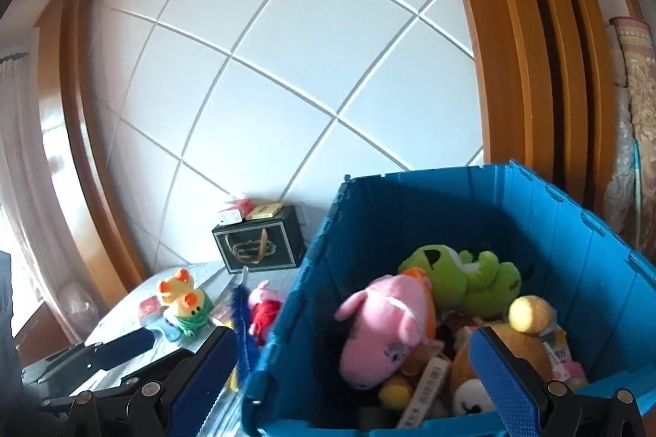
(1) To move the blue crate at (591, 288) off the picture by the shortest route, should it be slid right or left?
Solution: Right
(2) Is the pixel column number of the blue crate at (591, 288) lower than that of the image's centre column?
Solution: No
